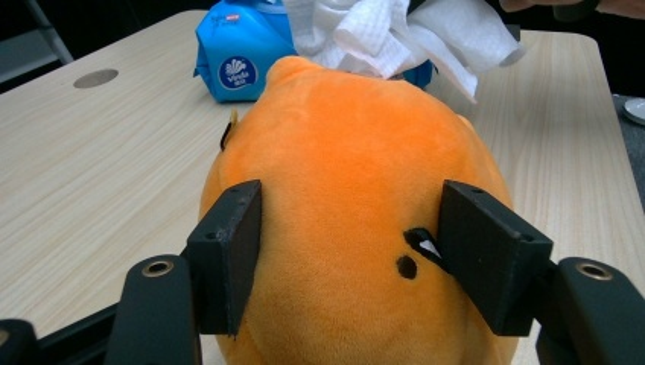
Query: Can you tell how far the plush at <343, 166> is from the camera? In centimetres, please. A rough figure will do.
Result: 9
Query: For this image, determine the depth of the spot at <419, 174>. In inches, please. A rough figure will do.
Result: 4
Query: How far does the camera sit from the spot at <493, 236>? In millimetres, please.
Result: 74
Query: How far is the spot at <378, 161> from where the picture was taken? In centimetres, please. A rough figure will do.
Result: 9
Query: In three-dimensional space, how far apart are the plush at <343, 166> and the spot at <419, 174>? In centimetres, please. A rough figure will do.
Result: 2
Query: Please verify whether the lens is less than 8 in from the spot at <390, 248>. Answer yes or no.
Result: Yes
